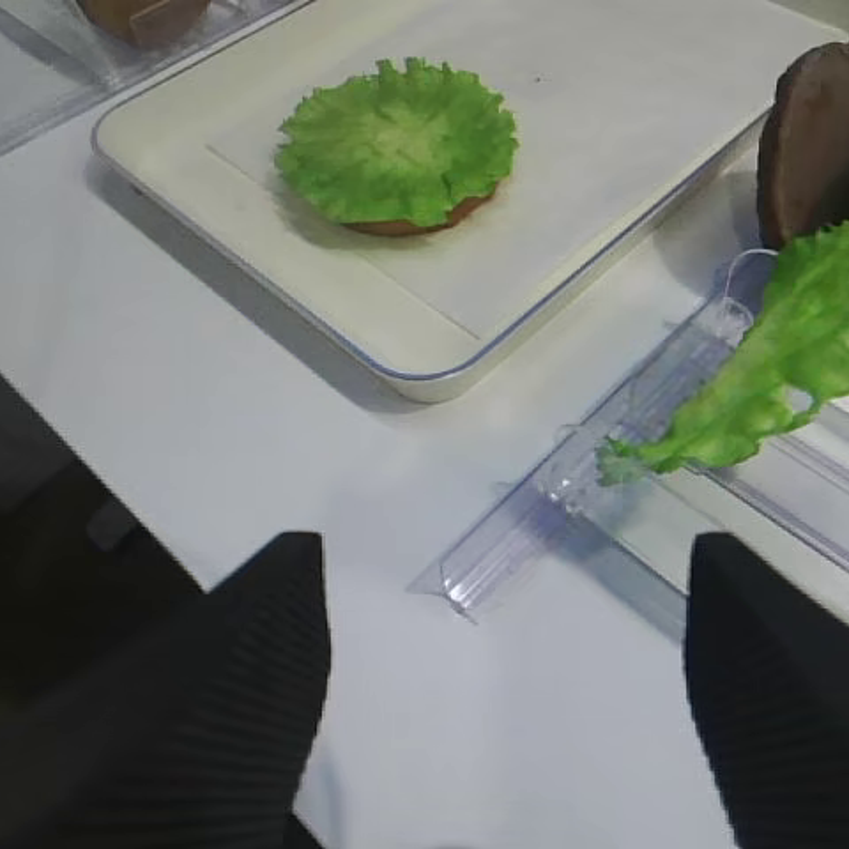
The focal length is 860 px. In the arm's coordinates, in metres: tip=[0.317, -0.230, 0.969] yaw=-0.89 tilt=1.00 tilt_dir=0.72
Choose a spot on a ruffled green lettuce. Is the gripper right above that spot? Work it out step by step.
Ruffled green lettuce: pixel (390, 145)
Spot straight below the gripper: (539, 812)
Gap right in the picture ≈ -0.068 m
Gap up in the picture ≈ 0.292 m
Picture right, in the arm's axes = (cos(yaw), sin(yaw)) = (cos(-0.89), sin(-0.89)) = (0.629, -0.777)
Picture up, in the arm's axes = (-sin(yaw), cos(yaw)) = (0.777, 0.629)
Move = gap right × picture right + gap up × picture up = -0.068 × (0.629, -0.777) + 0.292 × (0.777, 0.629) = (0.184, 0.237) m
Target = tip + move = (0.317, -0.230) + (0.184, 0.237) = (0.501, 0.007) m
Length of the move = √(0.184² + 0.237²) = 0.300 m
Lined up (within 0.02 m)? 0.300 ≥ 0.02, so no
